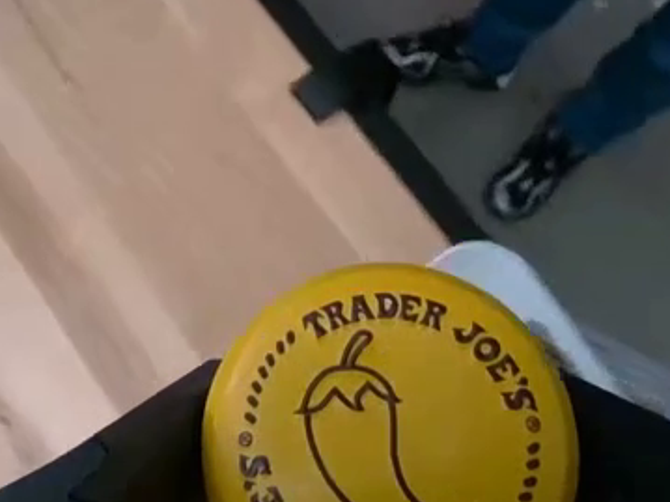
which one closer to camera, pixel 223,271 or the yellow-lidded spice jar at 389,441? the yellow-lidded spice jar at 389,441
